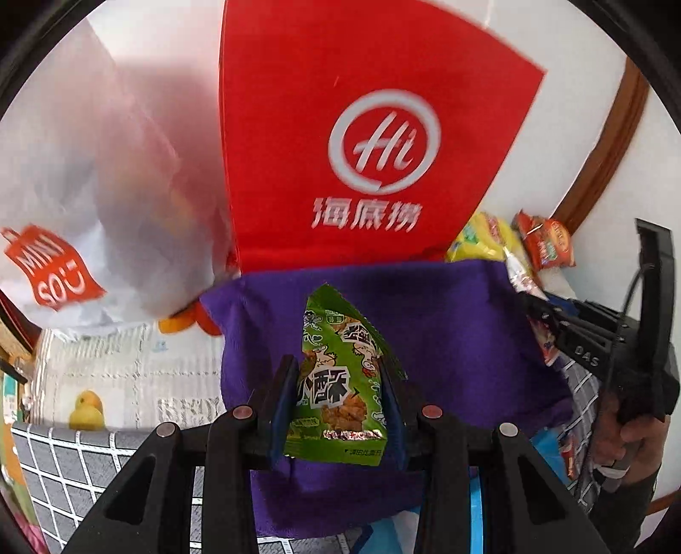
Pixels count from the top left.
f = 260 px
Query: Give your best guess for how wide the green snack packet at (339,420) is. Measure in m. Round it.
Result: 0.03 meters
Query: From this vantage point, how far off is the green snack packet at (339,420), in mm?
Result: 85 millimeters
